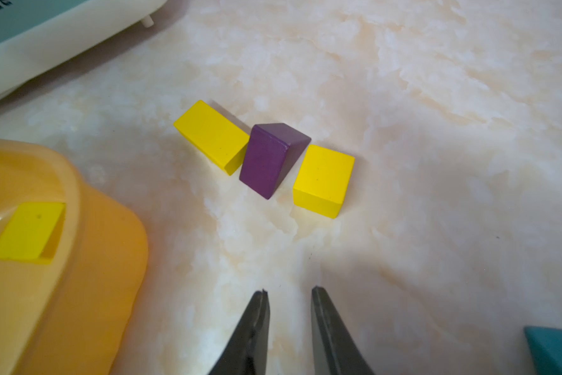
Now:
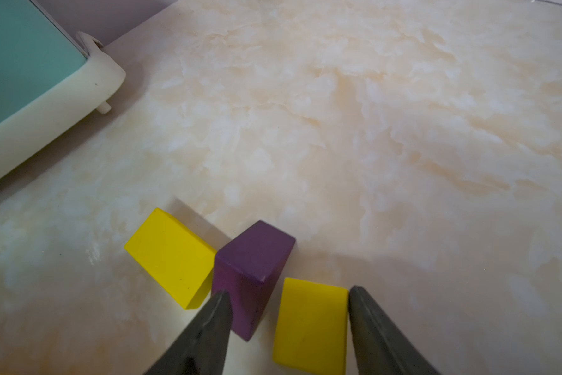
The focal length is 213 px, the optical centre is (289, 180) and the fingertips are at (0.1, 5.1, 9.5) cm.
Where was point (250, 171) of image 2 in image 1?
[277, 88]
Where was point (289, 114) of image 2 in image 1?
[315, 48]
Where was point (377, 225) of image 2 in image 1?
[377, 136]
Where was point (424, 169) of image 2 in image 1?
[422, 102]
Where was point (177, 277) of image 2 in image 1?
[217, 147]
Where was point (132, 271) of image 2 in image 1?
[175, 148]
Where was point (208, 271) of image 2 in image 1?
[243, 145]
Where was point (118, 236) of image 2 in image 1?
[163, 123]
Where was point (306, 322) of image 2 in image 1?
[319, 171]
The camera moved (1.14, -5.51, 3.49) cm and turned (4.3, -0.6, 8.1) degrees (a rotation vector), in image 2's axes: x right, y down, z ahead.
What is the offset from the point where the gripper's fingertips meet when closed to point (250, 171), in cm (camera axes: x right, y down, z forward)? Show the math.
Match in image 1: (277, 88)
Lens distortion: small, but non-square pixels can throw off triangulation
Depth by eye ≈ 16.3 cm
Right of the camera = (x - centre x) * depth / focal length = (250 - 289) * 16.3 / 213 = -3.0 cm
Down from the camera = (y - centre y) * depth / focal length = (171 - 180) * 16.3 / 213 = -0.7 cm
From the fingertips = (right, down, depth) - fingertips = (-3.0, -0.7, 16.3) - (0.1, 5.1, 9.5) = (-3.1, -5.8, 6.8) cm
Is that point where the fingertips would close? no
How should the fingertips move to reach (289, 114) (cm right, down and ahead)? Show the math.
Match in image 1: (315, 48)
Lens distortion: small, but non-square pixels can throw off triangulation
Depth by eye ≈ 18.4 cm
Right of the camera ≈ 0.1 cm
Down from the camera ≈ -5.3 cm
From the fingertips = (right, down, depth) - fingertips = (0.1, -5.3, 18.4) - (0.1, 5.1, 9.5) = (0.0, -10.4, 8.9) cm
Is that point where the fingertips would close? no
